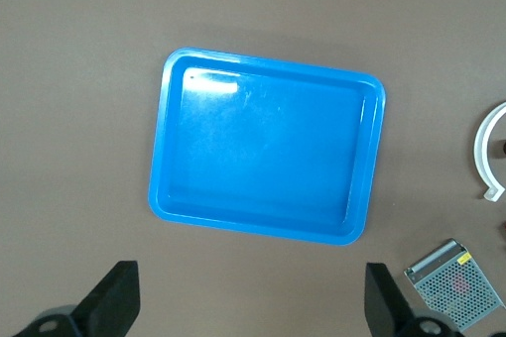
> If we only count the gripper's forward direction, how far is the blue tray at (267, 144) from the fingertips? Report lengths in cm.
~44.6 centimetres.
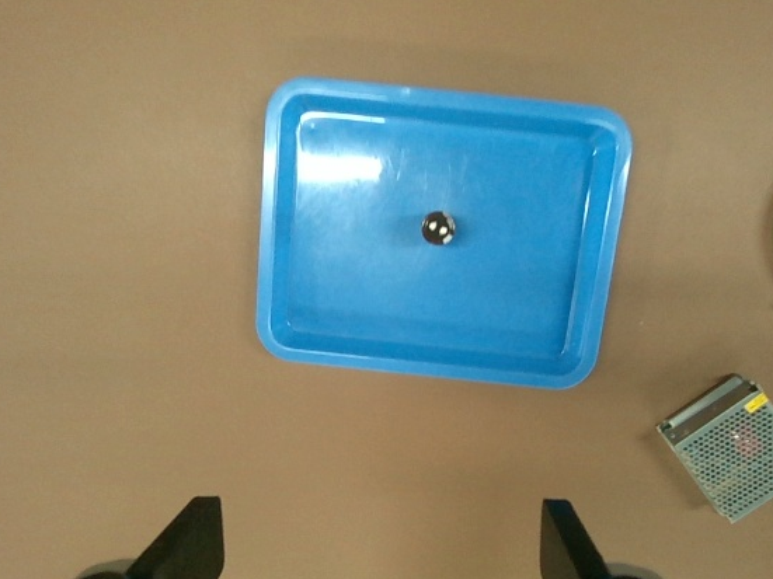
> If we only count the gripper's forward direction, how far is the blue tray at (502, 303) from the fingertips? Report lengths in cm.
~39.1 centimetres.
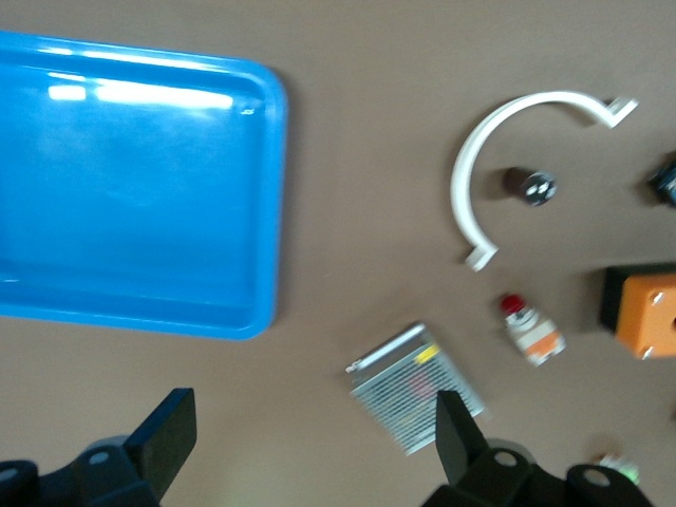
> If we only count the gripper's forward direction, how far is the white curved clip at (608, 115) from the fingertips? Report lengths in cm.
~20.2 centimetres.
